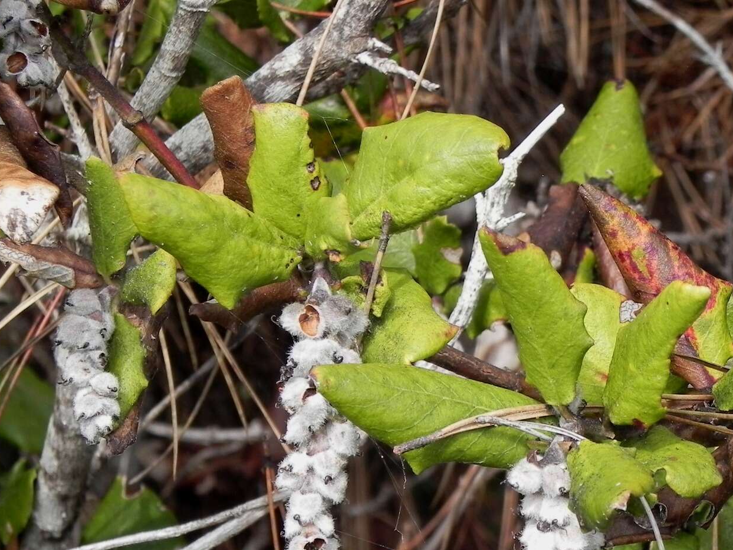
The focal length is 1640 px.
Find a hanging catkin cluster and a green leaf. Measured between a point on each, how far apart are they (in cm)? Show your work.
Hanging catkin cluster: at (316, 449), depth ≈ 42.2 cm
Green leaf: at (424, 412), depth ≈ 41.6 cm
Difference across the image ≈ 3.0 cm
Depth difference = 42.2 - 41.6 = 0.6 cm
Distance = √(difference across the image² + depth difference²) = √(3.0² + 0.6²) = 3.1 cm
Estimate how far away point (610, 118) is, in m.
0.596
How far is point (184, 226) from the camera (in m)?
0.403
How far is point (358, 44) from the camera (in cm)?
52.5
